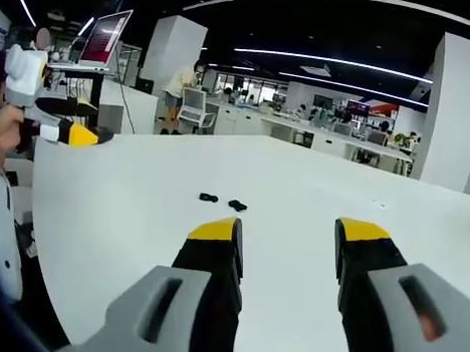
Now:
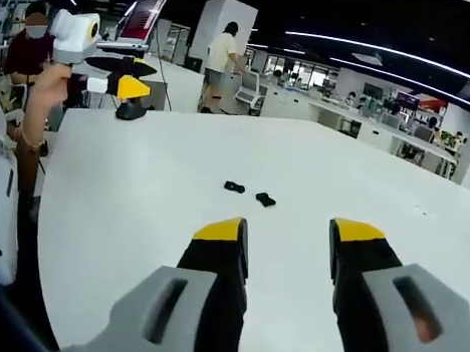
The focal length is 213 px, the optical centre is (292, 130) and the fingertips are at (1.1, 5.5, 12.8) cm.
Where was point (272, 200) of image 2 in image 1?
[244, 205]
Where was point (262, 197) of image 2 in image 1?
[234, 203]
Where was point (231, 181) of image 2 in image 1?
[205, 192]
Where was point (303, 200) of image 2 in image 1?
[275, 205]
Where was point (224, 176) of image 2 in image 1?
[196, 188]
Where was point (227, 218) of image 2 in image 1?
[221, 218]
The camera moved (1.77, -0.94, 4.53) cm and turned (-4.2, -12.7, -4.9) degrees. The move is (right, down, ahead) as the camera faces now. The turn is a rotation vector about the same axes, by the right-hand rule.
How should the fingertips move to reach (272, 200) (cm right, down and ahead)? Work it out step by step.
Same point in image 1: (244, 205)
Lens distortion: too large to triangulate
Estimated depth ≈ 31.3 cm
Right of the camera ≈ -3.0 cm
Down from the camera ≈ 10.7 cm
Offset = (right, down, depth) - fingertips = (-3.0, 10.7, 31.3) - (1.1, 5.5, 12.8) = (-4.1, 5.2, 18.5) cm
Would the fingertips close on that exact spot? no
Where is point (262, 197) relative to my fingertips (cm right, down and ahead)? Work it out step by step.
Same point in image 1: (234, 203)
Lens distortion: too large to triangulate
Estimated depth ≈ 31.6 cm
Right of the camera ≈ -4.6 cm
Down from the camera ≈ 10.2 cm
Offset = (right, down, depth) - fingertips = (-4.6, 10.2, 31.6) - (1.1, 5.5, 12.8) = (-5.7, 4.7, 18.8) cm
Would the fingertips close on that exact spot? no
